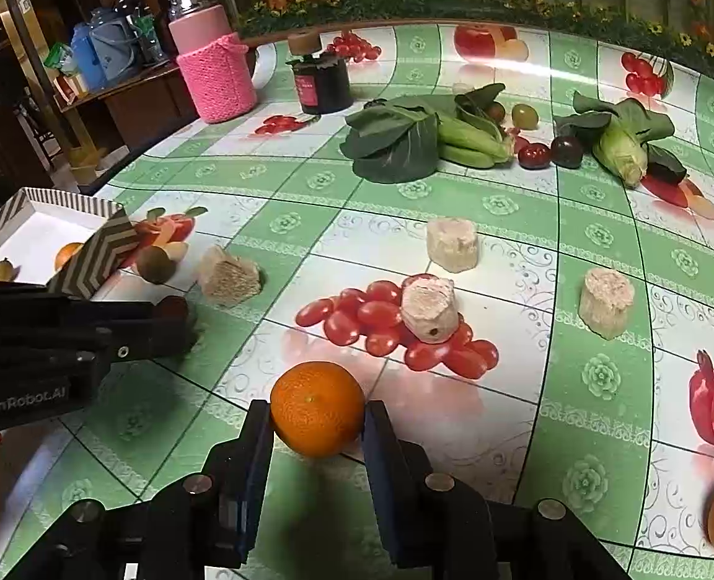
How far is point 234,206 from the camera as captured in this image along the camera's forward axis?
265mm

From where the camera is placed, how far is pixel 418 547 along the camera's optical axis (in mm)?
61

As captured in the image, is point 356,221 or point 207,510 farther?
point 356,221

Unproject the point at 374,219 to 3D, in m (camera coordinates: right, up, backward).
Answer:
(0.011, 0.043, -0.230)

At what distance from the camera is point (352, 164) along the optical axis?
279mm

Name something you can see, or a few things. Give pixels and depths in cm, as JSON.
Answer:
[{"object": "orange", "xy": [318, 409], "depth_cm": 10.3}]

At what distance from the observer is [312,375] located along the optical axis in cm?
11.1

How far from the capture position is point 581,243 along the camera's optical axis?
196 millimetres

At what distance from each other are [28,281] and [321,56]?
0.362 metres

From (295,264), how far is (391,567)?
0.160m

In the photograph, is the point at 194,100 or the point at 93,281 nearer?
the point at 93,281

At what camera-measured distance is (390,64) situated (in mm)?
430

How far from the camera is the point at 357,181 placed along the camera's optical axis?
0.860ft

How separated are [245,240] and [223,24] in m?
0.302

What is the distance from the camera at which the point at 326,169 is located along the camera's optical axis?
28.0 centimetres

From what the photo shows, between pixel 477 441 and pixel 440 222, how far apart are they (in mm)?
111

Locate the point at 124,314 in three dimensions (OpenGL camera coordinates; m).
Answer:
(-0.116, -0.011, -0.166)

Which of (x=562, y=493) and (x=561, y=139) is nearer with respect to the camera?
(x=562, y=493)
